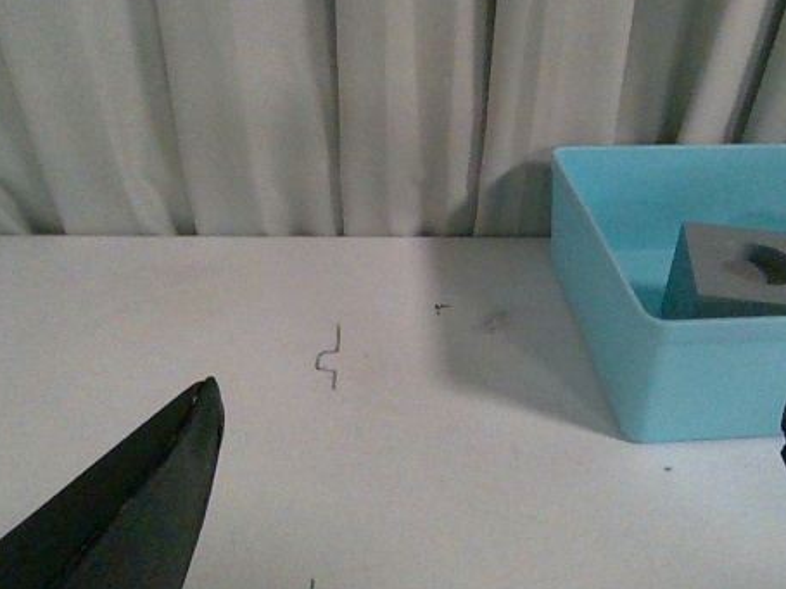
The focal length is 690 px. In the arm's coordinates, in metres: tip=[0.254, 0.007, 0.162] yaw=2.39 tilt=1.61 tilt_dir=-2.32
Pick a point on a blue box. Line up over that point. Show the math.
Blue box: pixel (681, 379)
Where the gripper would land: below the image
Gap right in the image ~ 0.147 m
Gap up in the image ~ 0.235 m
Image right, in the arm's axes = (cos(yaw), sin(yaw)) = (cos(2.39), sin(2.39)) = (-0.731, 0.683)
Image up, in the arm's axes = (-sin(yaw), cos(yaw)) = (-0.683, -0.731)
Move = gap right * image right + gap up * image up = 0.147 * (-0.731, 0.683) + 0.235 * (-0.683, -0.731) = (-0.268, -0.071) m
Goal = tip + move = (0.254, 0.007) + (-0.268, -0.071) = (-0.014, -0.064) m
Distance to move = sqrt((-0.268)**2 + (-0.071)**2) = 0.277 m
Lined up already (within 0.02 m)? 0.277 >= 0.02, so no
